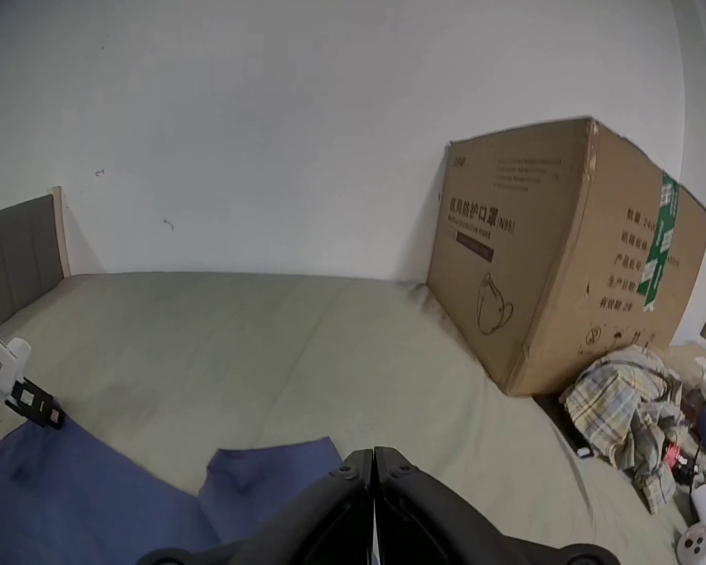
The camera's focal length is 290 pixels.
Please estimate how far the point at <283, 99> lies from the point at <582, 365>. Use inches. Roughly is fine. In the real scene, the point at <283, 99> and the point at <582, 365> are separated by 41 inches, point to point.
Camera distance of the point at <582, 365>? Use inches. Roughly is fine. Measured from the camera, the point at <582, 365> is 17 inches away.
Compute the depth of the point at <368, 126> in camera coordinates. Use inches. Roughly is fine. From where the picture was taken, the point at <368, 126> is about 33 inches away.
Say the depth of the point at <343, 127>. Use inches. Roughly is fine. The distance between the lens and the point at <343, 127> is 33 inches.
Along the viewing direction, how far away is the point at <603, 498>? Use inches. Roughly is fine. From where the picture was taken, the point at <603, 498> is about 9 inches away.
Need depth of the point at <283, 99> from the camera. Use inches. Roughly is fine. The camera sees the point at <283, 99> at a depth of 32 inches.
